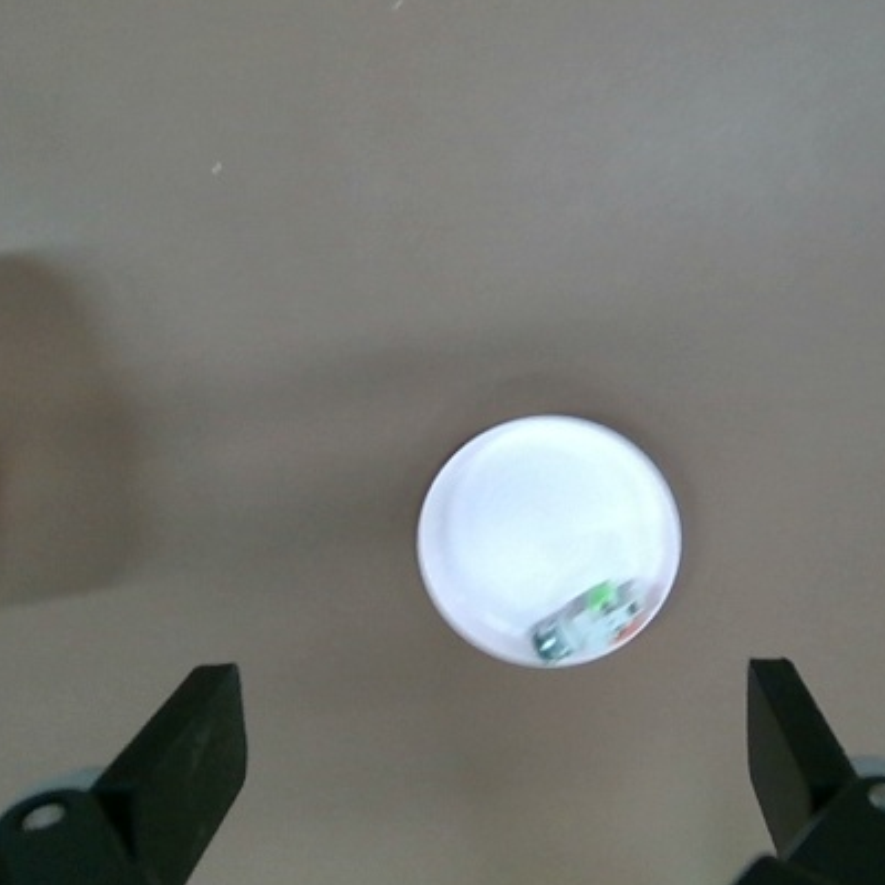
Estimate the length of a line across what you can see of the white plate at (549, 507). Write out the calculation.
Actual size ~ 18.6 cm
Edges: (419, 540), (680, 540)
Size in the image = 680 - 419 = 261 px
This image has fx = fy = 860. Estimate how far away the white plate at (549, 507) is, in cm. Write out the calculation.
Distance = focal length * actual size / size in the image = 860 * 18.6 / 261 = 61.3 cm
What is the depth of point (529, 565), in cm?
62.2
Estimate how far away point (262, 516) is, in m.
0.630
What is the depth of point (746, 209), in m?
0.582
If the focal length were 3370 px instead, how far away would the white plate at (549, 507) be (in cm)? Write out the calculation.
Distance = focal length * actual size / size in the image = 3370 * 18.6 / 261 = 240.2 cm
